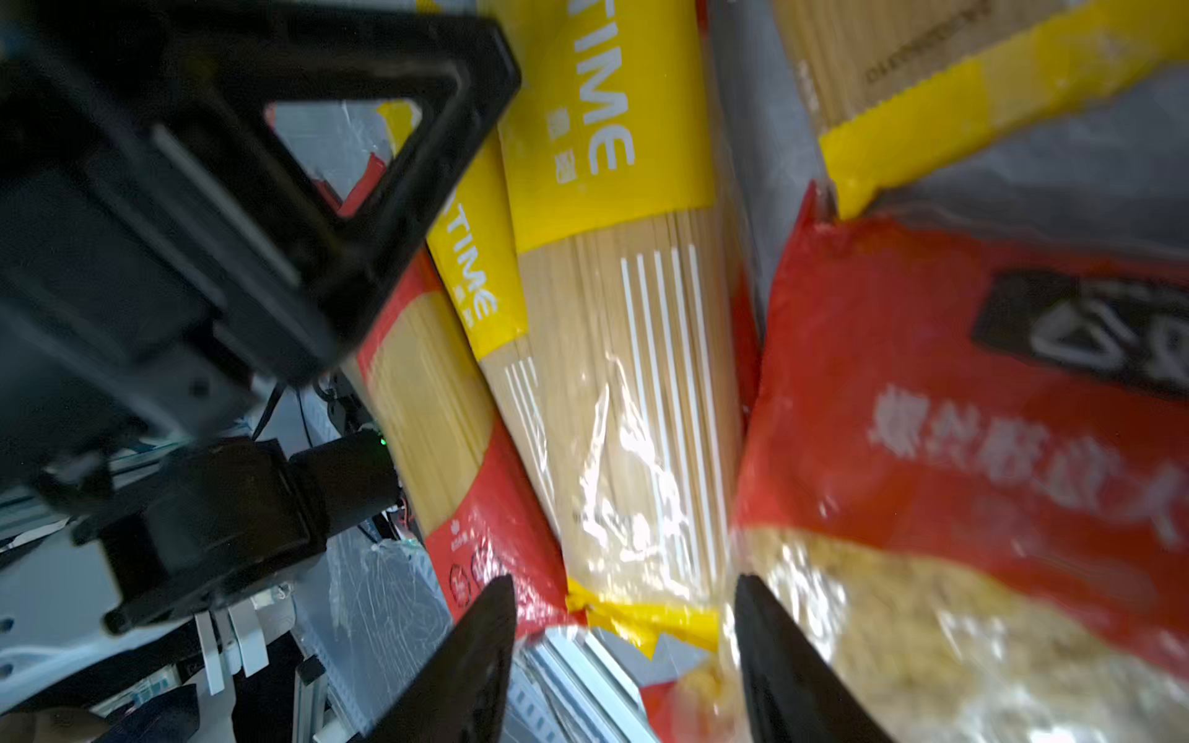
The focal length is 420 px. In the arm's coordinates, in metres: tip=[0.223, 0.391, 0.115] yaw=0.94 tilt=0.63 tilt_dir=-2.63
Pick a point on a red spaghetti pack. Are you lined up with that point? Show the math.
Red spaghetti pack: pixel (963, 501)
Going straight down, the gripper lands at: (706, 492)
Offset right in the picture ≈ 0.063 m
Offset up in the picture ≈ 0.022 m, ignoring height (the point only appears below the landing spot because of the viewpoint)
Picture right, in the arm's axes = (cos(yaw), sin(yaw)) = (cos(0.94), sin(0.94)) = (0.590, 0.808)
Picture up, in the arm's axes = (-sin(yaw), cos(yaw)) = (-0.808, 0.590)
Move = offset right × picture right + offset up × picture up = 0.063 × (0.590, 0.808) + 0.022 × (-0.808, 0.590) = (0.019, 0.064) m
New position = tip + move = (0.223, 0.391) + (0.019, 0.064) = (0.242, 0.455) m
Length of the move = √(0.019² + 0.064²) = 0.067 m
Lined up (within 0.02 m)? 0.067 ≥ 0.02, so no
